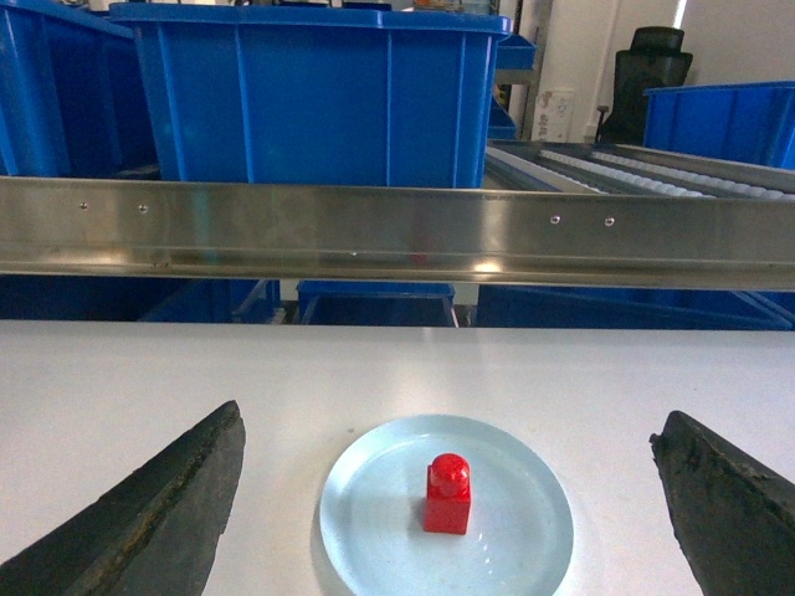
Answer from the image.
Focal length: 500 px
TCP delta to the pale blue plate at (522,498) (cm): 7.9 right, then 25.0 down, then 18.4 forward
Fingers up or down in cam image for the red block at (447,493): down
